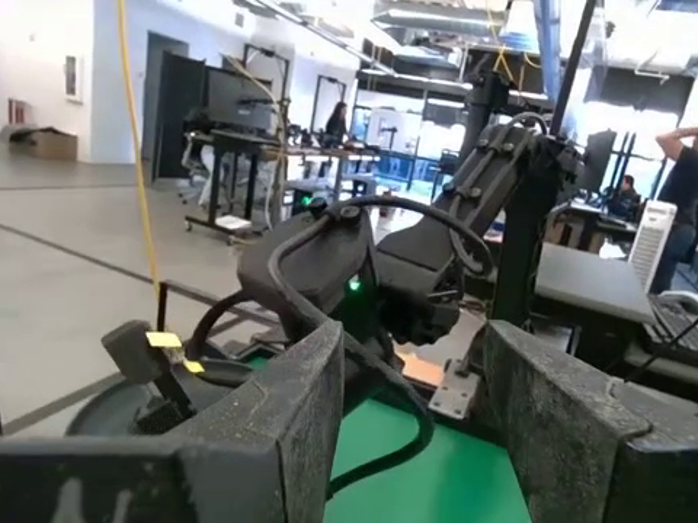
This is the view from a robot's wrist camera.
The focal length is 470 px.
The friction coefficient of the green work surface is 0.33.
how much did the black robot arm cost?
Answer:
The photo doesn't show what the arm cost, so I can't tell.
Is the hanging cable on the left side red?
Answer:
No, it's yellow.
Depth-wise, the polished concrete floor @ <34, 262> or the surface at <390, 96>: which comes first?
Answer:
The closer one is the polished concrete floor @ <34, 262>.
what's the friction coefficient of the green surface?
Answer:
The green surface's friction coefficient is 0.33.
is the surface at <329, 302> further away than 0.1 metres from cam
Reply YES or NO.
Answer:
YES
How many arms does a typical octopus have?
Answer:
A typical octopus has eight arms.
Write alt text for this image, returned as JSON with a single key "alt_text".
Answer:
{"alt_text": "Gripper-level view of a black robot arm over a green work surface in a bright open workshop, with people and desks in the background"}
